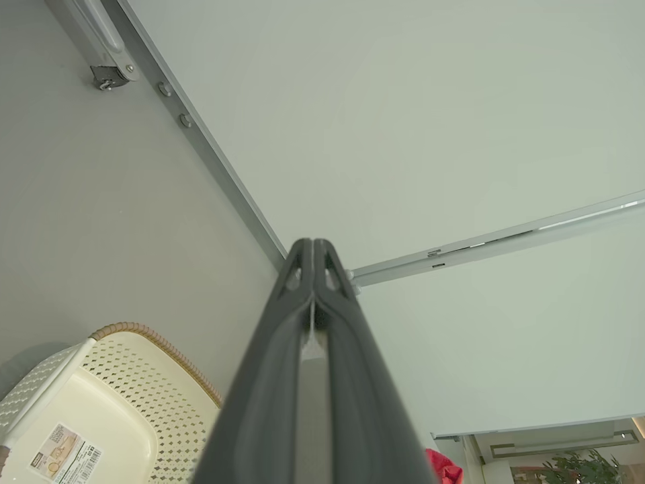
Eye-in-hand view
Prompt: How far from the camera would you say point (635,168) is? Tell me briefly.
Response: From the lens, point (635,168) is about 742 millimeters away.

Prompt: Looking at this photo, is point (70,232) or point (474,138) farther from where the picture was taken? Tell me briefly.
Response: Measured from the camera, the farther of point (70,232) and point (474,138) is point (474,138).

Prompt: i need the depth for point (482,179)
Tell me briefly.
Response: Seen from the camera, point (482,179) lies at a depth of 800 millimeters.

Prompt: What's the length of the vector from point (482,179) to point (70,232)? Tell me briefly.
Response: A string stretched from point (482,179) to point (70,232) would measure 858 millimeters.

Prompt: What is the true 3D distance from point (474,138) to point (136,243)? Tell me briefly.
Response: Between point (474,138) and point (136,243), the distance is 747 millimeters.

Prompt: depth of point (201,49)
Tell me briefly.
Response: Point (201,49) sits 672 millimeters from the camera.

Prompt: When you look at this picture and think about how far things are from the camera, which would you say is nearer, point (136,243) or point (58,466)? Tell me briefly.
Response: Comparing point (136,243) and point (58,466), the smaller distance from the camera belongs to point (58,466).

